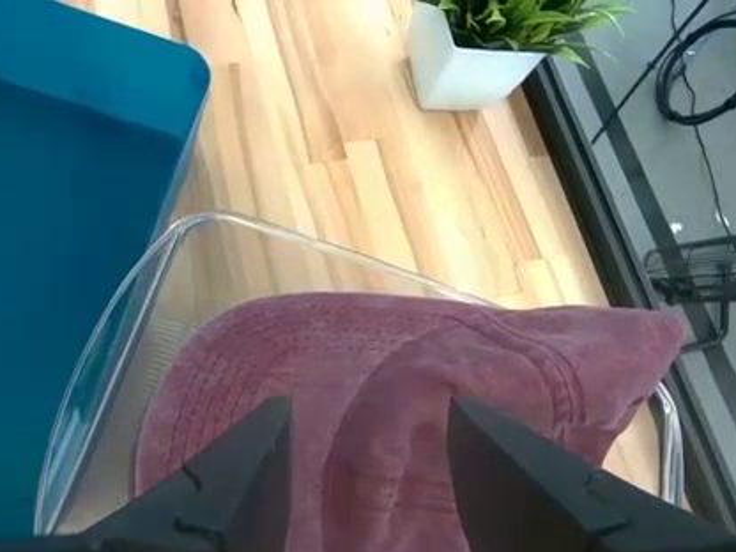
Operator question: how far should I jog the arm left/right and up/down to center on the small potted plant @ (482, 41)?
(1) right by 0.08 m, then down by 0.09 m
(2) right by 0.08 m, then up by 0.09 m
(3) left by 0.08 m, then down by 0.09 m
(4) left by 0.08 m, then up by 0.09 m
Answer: (2)
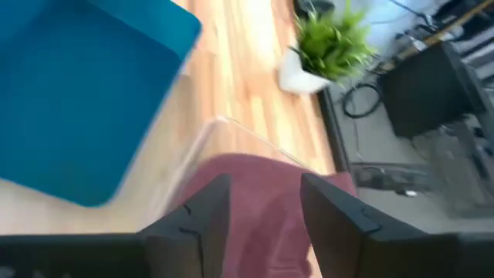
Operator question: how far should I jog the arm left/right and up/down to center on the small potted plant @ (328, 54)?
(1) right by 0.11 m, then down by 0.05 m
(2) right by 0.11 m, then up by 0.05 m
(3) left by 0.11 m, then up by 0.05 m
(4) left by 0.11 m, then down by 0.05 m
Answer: (2)
